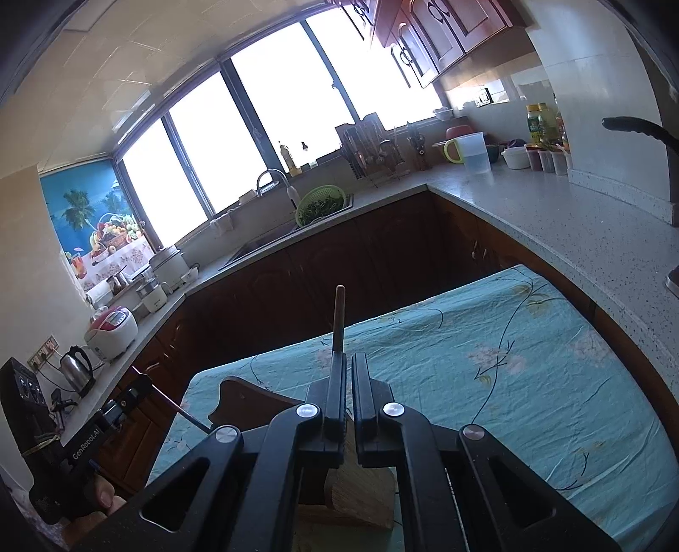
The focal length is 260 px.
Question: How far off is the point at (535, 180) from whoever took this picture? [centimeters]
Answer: 58.1 centimeters

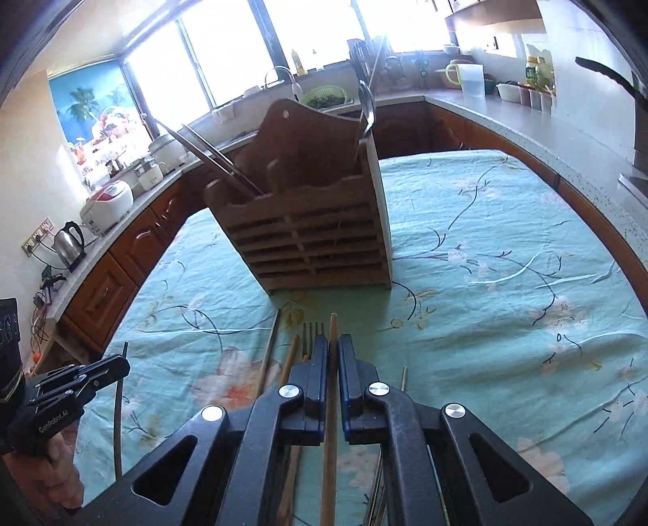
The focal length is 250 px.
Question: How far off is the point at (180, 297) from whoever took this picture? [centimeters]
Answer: 33.0 centimeters

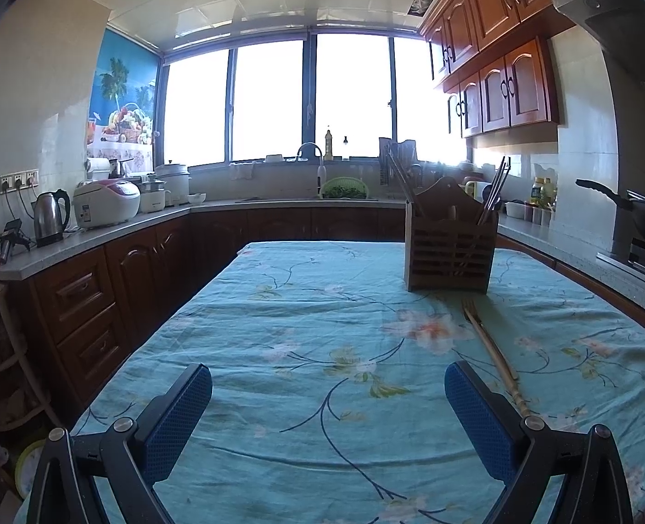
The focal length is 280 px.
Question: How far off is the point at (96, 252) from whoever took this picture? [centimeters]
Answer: 77.0 centimeters

